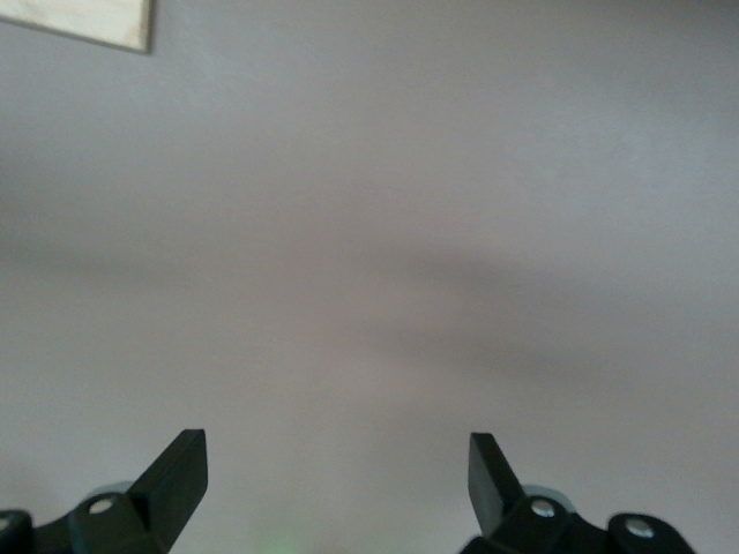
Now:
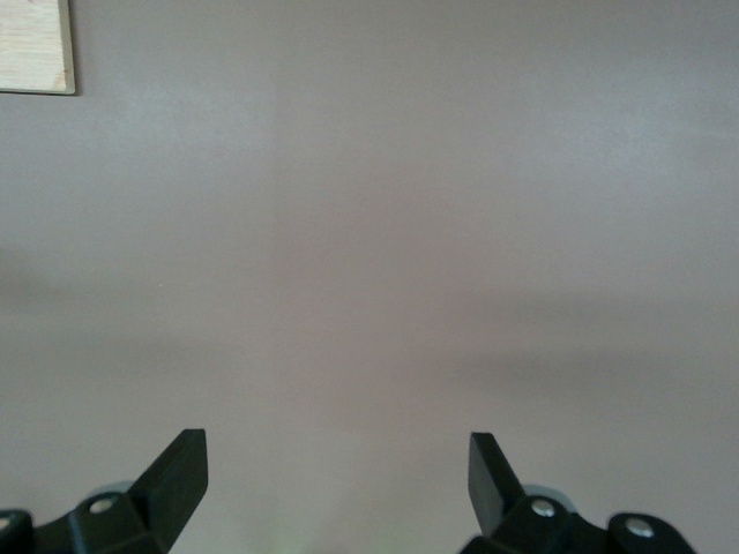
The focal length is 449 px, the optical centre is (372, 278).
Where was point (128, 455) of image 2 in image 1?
[141, 444]
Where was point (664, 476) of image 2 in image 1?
hidden
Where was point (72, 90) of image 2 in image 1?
[143, 47]
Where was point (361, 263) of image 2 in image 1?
[425, 289]
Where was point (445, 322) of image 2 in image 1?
[493, 358]
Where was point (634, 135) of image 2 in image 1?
[715, 209]
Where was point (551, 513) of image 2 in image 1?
on the gripper
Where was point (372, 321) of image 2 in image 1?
[423, 346]
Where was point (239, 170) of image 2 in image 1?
[318, 171]
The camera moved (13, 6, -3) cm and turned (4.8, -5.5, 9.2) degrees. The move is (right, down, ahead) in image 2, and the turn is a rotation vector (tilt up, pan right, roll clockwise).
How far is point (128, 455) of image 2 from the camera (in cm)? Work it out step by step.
In image 1: (141, 444)
Lens distortion: small
With the camera's turn undone = (141, 444) rotated by (-4.8, 5.5, -9.2) degrees = (217, 512)
Parallax in x = 217 - 128 = 89 px
Pixels from centre = 217 - 372 = -155 px
Depth = (focal length · move right - pixels from centre · move ahead) / parallax = (449 · 13 - (-155) · (-3)) / 89 = (5837 - 465) / 89 = 5372 / 89 = 60.4 cm
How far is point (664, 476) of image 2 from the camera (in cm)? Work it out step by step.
In image 1: hidden, so can't triangulate
Depth ≈ 59.8 cm
